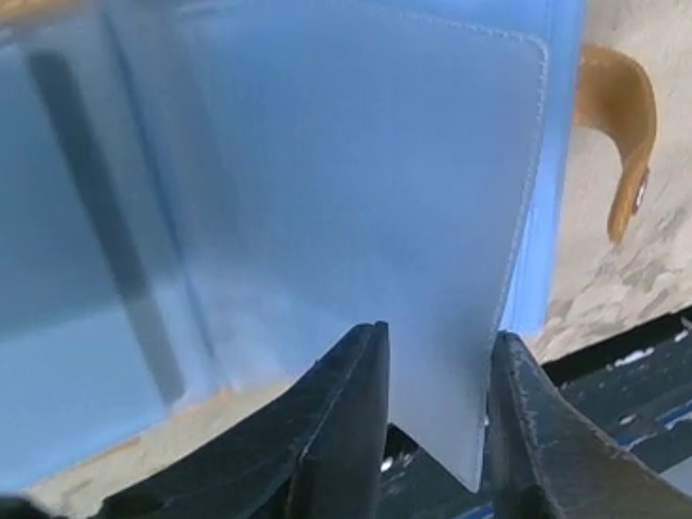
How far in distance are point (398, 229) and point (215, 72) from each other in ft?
0.139

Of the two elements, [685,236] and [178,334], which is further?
[685,236]

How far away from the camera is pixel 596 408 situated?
297 mm

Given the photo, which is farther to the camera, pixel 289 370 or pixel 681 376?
pixel 681 376

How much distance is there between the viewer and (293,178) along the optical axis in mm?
140

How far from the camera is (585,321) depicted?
0.255m

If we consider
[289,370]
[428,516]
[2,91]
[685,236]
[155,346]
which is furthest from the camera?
[428,516]

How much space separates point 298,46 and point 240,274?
52 mm

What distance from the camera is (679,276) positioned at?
0.266 meters

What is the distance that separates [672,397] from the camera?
32.8 centimetres

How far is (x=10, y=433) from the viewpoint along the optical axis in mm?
158

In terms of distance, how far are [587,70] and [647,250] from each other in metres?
0.097

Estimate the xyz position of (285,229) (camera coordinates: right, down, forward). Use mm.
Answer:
(-10, -6, 149)

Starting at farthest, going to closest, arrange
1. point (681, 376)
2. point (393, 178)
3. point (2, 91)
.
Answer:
point (681, 376), point (393, 178), point (2, 91)

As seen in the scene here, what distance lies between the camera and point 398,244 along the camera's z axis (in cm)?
14.7

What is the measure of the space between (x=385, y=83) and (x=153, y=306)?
0.200 ft

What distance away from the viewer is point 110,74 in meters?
0.119

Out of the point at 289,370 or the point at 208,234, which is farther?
the point at 289,370

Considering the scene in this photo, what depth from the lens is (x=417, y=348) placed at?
16.1 centimetres

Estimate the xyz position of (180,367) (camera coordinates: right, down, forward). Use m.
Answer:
(-0.032, 0.021, 0.169)

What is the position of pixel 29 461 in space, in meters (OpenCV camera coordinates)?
(-0.058, 0.037, 0.166)
